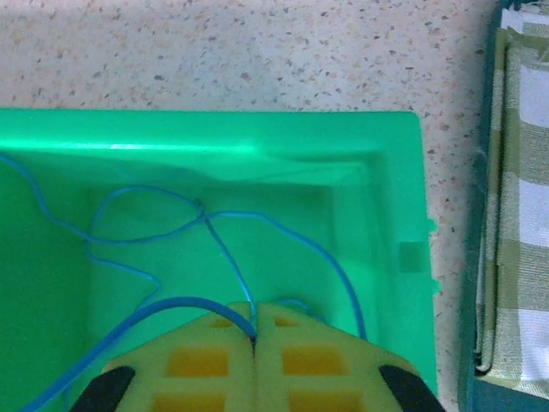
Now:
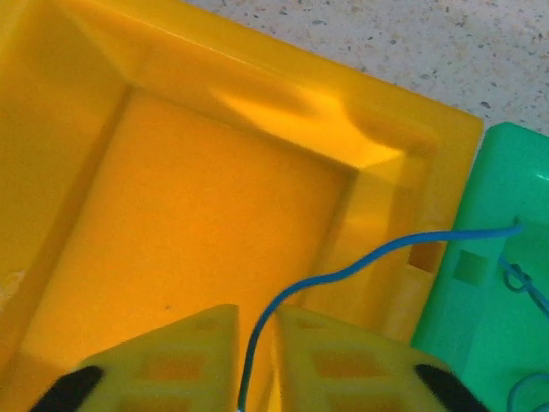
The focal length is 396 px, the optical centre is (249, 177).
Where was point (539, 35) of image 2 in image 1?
[188, 0]
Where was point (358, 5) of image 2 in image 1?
[20, 36]
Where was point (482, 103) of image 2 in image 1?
[155, 77]
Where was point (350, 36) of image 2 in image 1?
[20, 66]
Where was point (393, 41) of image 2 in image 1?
[60, 55]
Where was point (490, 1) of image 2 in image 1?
out of view
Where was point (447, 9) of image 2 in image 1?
[100, 9]
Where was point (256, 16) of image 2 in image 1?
out of view
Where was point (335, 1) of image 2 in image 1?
out of view
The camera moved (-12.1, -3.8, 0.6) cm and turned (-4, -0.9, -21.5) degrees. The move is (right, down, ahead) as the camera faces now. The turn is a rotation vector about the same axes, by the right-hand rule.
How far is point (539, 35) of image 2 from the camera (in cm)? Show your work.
Same point in image 1: (188, 0)
Lens distortion: small
Without the rotation = (188, 0) rotated by (4, 0.9, 21.5) degrees = (269, -43)
Parallax in x = 269 - 539 = -270 px
Pixels from centre = 269 - 249 = 20 px
Depth = (focal length * move right - pixels from centre * move ahead) / parallax = (396 * (-12.1) - 20 * 0.6) / (-270) = (-4791.6 - 12) / (-270) = -4803.6 / (-270) = 17.8 cm
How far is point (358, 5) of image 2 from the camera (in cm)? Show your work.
Same point in image 1: (20, 36)
Lens distortion: small
Without the rotation = (20, 36) rotated by (4, 0.9, 21.5) degrees = (95, -70)
Parallax in x = 95 - 358 = -263 px
Pixels from centre = 95 - 249 = -154 px
Depth = (focal length * move right - pixels from centre * move ahead) / parallax = (396 * (-12.1) - (-154) * 0.6) / (-263) = (-4791.6 - (-92.4)) / (-263) = -4699.2 / (-263) = 17.9 cm
